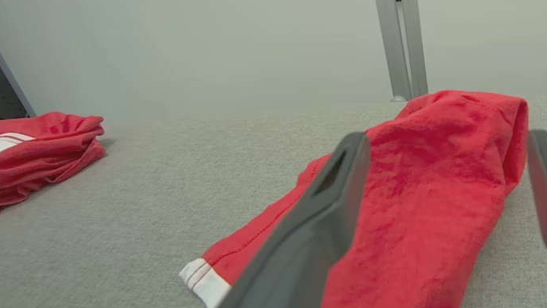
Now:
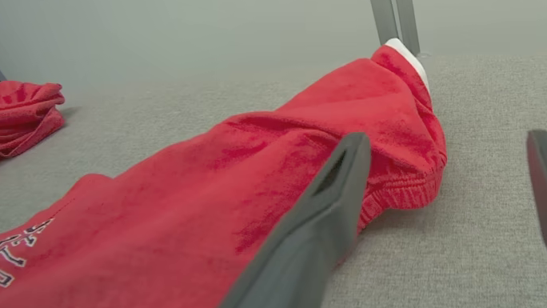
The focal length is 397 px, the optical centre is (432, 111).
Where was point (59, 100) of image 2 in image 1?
[99, 131]
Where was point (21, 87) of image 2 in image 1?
[66, 118]
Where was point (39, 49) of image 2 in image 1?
[67, 80]
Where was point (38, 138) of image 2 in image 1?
[81, 166]
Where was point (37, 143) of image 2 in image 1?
[80, 171]
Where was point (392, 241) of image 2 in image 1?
hidden
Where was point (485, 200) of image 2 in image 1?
[492, 232]
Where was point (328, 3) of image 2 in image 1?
[344, 47]
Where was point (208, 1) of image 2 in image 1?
[232, 41]
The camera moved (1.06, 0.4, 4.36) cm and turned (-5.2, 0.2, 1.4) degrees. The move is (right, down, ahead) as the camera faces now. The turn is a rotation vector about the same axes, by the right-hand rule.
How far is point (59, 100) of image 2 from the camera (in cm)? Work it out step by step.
Same point in image 1: (99, 131)
Lens distortion: too large to triangulate
Depth ≈ 43.7 cm
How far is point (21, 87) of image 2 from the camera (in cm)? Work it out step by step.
Same point in image 1: (66, 118)
Lens distortion: too large to triangulate
Depth ≈ 42.6 cm
